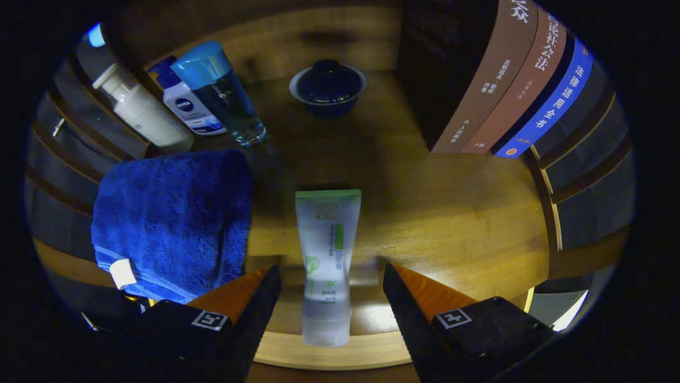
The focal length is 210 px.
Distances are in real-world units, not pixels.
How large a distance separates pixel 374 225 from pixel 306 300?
9.2 centimetres

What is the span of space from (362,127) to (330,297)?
0.618 feet

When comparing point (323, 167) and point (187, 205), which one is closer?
point (187, 205)

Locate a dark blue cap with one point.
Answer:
[164,73]

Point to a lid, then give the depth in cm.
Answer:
(328, 89), 17.6 cm

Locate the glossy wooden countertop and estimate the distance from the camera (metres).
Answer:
(457, 218), 0.175 metres

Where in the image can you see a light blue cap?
(203, 62)

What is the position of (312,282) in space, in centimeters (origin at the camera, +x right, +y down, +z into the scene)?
(-2.0, 8.0, 14.6)

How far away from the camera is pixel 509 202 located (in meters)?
0.176

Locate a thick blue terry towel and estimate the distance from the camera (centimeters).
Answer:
(173, 221), 12.1 centimeters

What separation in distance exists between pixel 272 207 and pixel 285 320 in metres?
0.120

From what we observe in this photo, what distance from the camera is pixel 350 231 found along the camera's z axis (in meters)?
0.169

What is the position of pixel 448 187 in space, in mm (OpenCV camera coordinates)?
(105, -4, 187)

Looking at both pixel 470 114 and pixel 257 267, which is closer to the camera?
pixel 470 114

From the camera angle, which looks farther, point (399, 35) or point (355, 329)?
point (399, 35)

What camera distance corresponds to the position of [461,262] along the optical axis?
0.521ft

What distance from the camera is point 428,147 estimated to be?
0.203 metres

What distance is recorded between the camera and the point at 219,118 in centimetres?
16.1

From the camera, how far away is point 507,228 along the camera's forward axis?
0.166m

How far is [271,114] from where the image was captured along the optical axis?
0.232m

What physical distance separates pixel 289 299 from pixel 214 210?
104mm

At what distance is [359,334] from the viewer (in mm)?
140

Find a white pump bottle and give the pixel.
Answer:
(138, 108)
